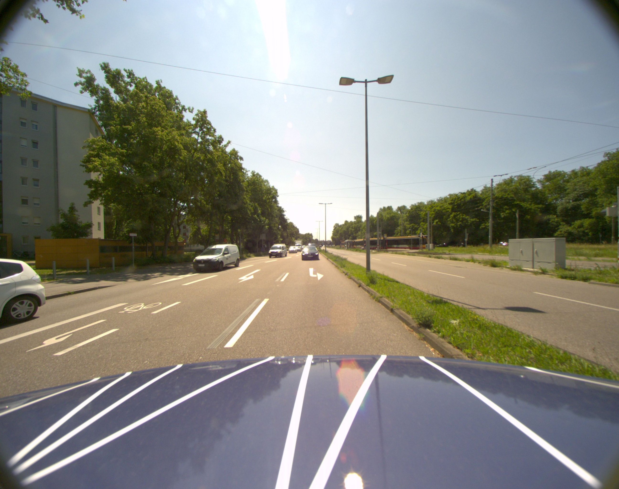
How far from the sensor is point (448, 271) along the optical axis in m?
13.3

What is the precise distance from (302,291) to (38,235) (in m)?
44.0

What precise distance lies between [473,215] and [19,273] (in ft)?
238

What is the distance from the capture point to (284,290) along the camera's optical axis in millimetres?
8021

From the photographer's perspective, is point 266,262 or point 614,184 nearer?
point 266,262

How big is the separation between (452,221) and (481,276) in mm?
62468

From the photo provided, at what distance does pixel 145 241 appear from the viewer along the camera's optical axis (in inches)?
709

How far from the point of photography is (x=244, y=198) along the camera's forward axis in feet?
104

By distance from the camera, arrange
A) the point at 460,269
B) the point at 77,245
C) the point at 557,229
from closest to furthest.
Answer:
the point at 460,269 < the point at 77,245 < the point at 557,229

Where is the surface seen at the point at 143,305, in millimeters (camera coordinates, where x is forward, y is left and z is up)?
(6617, 5093, -1788)

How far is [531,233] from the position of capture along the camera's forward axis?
210 ft

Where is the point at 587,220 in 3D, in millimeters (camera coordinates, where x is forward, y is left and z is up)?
(53890, -68604, 6606)

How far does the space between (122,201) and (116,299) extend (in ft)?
39.9

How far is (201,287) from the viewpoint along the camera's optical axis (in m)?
9.30

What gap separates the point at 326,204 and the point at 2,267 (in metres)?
35.0

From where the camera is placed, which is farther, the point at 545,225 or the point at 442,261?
the point at 545,225

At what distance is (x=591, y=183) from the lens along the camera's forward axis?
52.0 metres

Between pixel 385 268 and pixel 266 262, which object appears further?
pixel 266 262

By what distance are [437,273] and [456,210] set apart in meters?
62.7

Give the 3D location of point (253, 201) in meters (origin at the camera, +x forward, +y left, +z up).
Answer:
(43.33, 11.38, 8.96)

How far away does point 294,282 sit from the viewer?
989 cm

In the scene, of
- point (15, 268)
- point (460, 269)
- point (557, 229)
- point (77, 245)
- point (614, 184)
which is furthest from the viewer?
point (557, 229)

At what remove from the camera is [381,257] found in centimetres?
2628
